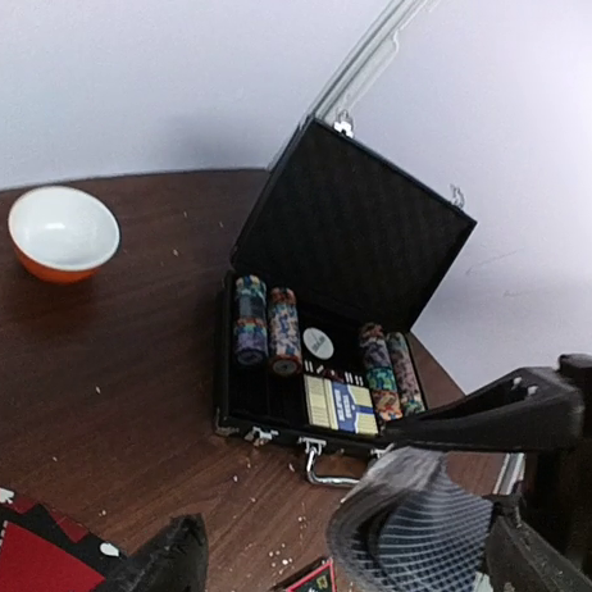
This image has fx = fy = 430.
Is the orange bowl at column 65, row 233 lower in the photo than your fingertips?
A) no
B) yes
A

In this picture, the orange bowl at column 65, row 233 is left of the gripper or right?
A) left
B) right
A

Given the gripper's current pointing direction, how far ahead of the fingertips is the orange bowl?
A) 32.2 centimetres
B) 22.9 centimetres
A

